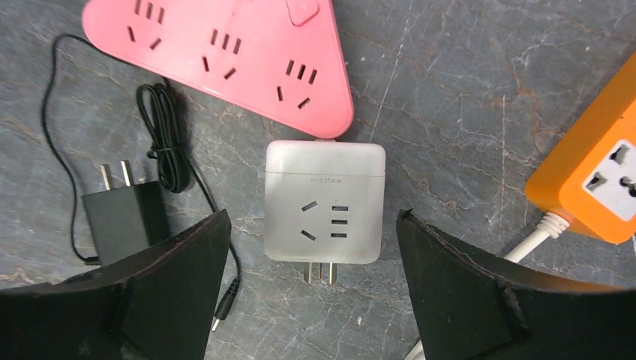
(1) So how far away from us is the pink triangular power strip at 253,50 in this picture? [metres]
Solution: 0.165m.
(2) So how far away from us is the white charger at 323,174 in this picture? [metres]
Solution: 0.149m.
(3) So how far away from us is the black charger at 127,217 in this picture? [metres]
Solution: 0.182m.
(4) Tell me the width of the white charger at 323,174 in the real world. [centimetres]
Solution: 5.5cm.
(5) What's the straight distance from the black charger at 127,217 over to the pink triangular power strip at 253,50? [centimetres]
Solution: 11.6cm.
